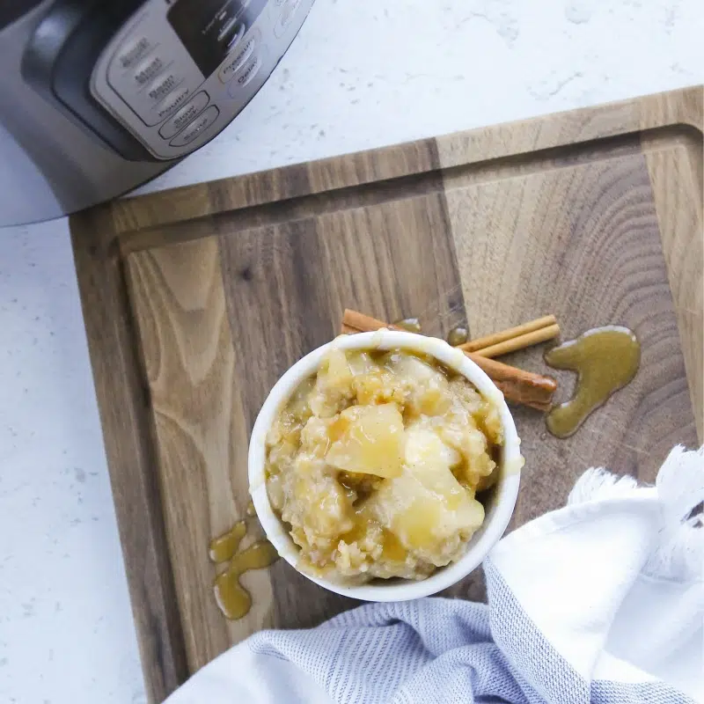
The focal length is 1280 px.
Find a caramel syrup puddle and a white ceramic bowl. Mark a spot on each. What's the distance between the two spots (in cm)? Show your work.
Caramel syrup puddle: at (593, 372), depth ≈ 48.4 cm
White ceramic bowl: at (495, 507), depth ≈ 42.1 cm
Gap across the image ≈ 6.2 cm
Depth gap = 48.4 - 42.1 = 6.3 cm
Total distance = √(gap across the image² + depth gap²) = √(6.2² + 6.3²) = 8.8 cm
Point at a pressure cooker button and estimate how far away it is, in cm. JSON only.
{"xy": [238, 58], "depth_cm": 41.0}
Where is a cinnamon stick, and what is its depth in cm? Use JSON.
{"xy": [492, 368], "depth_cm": 47.6}
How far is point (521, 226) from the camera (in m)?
0.49
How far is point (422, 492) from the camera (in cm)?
40.0
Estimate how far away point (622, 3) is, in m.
0.52
